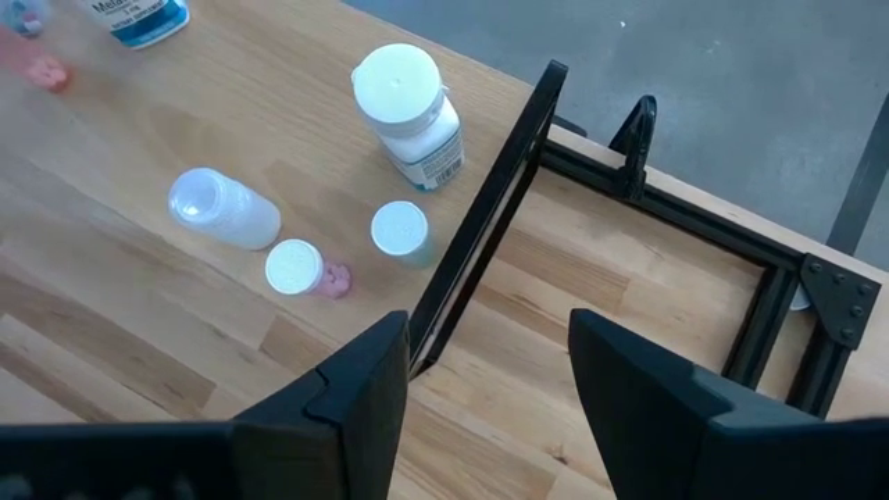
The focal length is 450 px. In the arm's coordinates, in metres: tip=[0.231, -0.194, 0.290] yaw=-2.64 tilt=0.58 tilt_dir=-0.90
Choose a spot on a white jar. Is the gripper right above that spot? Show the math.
White jar: pixel (404, 114)
Where the gripper would land: (503, 342)
Offset right in the picture ≈ -0.040 m
Offset up in the picture ≈ 0.095 m
Picture right, in the arm's axes = (cos(yaw), sin(yaw)) = (cos(-2.64), sin(-2.64)) = (-0.877, -0.481)
Picture up, in the arm's axes = (-sin(yaw), cos(yaw)) = (0.481, -0.877)
Move = offset right × picture right + offset up × picture up = -0.040 × (-0.877, -0.481) + 0.095 × (0.481, -0.877) = (0.081, -0.064) m
Target = tip + move = (0.231, -0.194) + (0.081, -0.064) = (0.312, -0.258) m
Distance to move = √(0.081² + (-0.064)²) = 0.103 m
Lined up (within 0.02 m)? 0.103 ≥ 0.02, so no
